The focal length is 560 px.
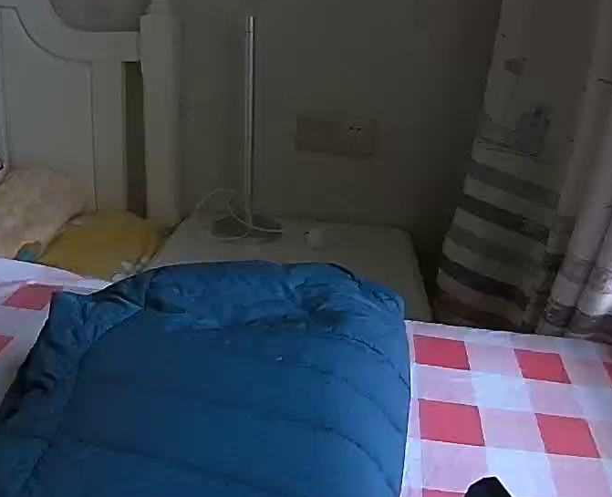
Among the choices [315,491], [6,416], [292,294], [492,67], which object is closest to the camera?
[315,491]

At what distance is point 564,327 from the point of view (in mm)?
635

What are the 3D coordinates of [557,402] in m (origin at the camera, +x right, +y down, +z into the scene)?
(0.257, 0.144, 0.512)

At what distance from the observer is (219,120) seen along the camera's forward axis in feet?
4.088

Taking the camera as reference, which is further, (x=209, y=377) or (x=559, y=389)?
(x=559, y=389)

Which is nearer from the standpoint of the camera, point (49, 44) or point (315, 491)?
point (315, 491)

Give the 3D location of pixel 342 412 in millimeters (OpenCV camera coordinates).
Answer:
(23, 97, 328)

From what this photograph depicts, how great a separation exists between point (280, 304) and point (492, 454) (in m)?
0.221

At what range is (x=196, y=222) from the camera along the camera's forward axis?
1255 millimetres

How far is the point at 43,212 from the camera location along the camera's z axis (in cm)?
112.5

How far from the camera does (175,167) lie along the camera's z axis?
1.265 metres

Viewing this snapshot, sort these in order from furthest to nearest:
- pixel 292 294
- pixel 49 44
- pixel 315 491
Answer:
pixel 49 44 > pixel 292 294 > pixel 315 491

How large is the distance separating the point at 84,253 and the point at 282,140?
0.497 metres

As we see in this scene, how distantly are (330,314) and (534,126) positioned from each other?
0.637 metres

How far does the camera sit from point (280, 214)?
4.314 feet

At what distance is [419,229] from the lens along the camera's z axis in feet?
4.297

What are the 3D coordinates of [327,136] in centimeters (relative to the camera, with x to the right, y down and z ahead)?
(5.2, -25.1, 124.9)

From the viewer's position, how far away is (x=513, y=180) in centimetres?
93.0

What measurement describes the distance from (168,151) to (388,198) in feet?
1.678

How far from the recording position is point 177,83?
121.2 cm

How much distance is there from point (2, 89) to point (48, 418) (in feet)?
3.912

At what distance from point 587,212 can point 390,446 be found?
0.415m
